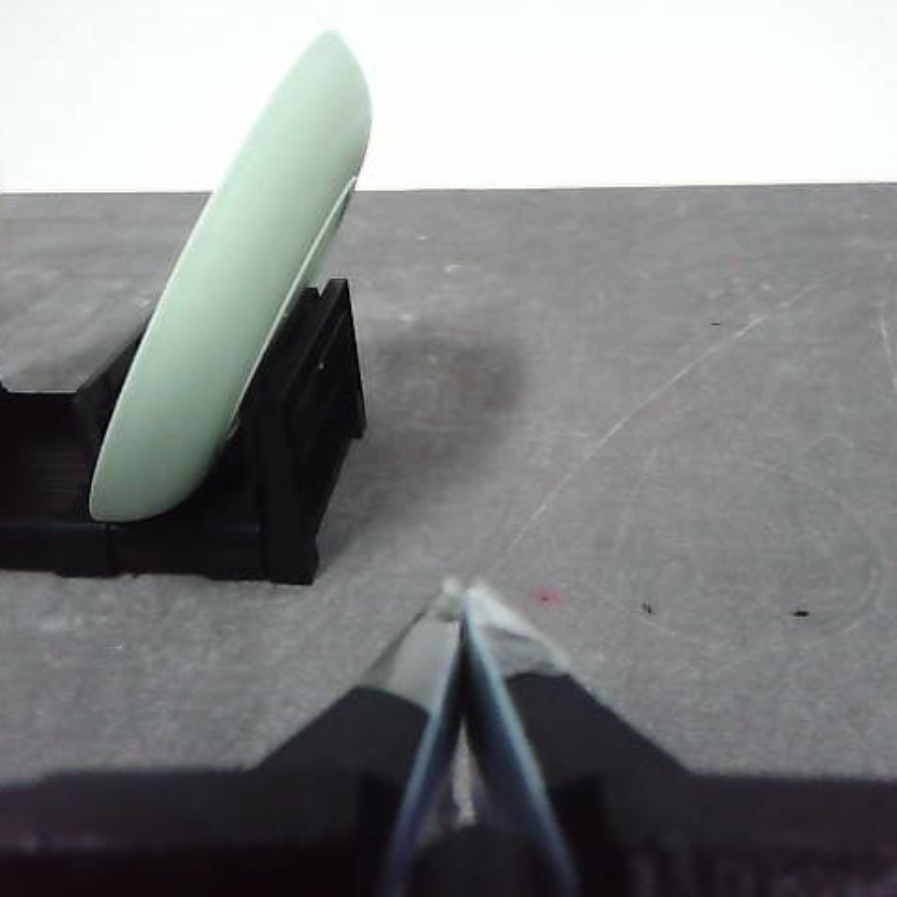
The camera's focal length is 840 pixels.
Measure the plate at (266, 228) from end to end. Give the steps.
Real size ≈ 17.5 cm
Endpoints: (113, 521), (354, 59)
Size in pixels = sqrt((354 - 113)^2 + (521 - 59)^2) = 521 px
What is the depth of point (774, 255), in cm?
58.2
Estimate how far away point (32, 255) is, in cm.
64.5
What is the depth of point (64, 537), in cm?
32.3
